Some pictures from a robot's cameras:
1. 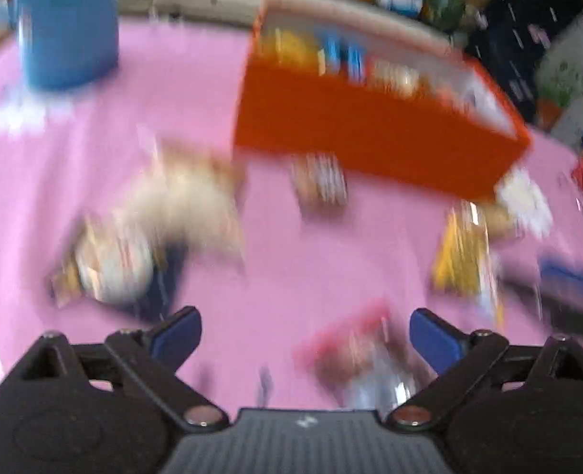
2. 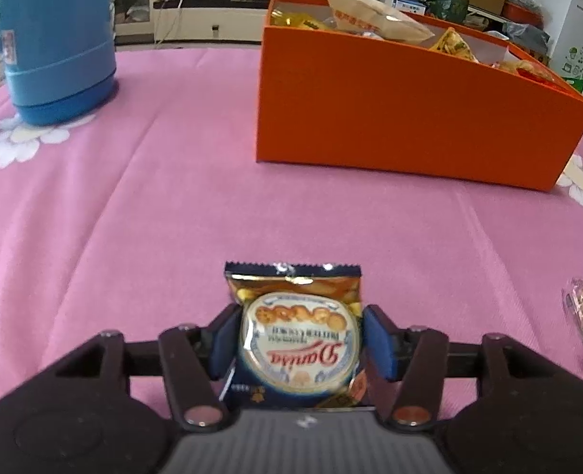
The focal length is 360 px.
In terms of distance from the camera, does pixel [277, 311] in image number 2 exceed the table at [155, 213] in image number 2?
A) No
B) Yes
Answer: A) No
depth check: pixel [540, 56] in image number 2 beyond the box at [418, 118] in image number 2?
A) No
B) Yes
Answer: B) Yes
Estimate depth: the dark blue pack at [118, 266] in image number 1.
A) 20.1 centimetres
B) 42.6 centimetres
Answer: A) 20.1 centimetres
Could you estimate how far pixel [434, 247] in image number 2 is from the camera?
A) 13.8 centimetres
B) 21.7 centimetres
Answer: B) 21.7 centimetres
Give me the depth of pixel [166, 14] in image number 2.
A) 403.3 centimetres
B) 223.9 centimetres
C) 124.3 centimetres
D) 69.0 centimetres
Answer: C) 124.3 centimetres
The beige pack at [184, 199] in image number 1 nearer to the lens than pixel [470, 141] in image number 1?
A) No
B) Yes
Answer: B) Yes
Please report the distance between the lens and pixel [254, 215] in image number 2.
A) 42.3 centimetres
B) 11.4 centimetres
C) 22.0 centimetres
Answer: C) 22.0 centimetres
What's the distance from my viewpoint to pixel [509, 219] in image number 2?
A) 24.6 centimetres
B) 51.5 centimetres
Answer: A) 24.6 centimetres
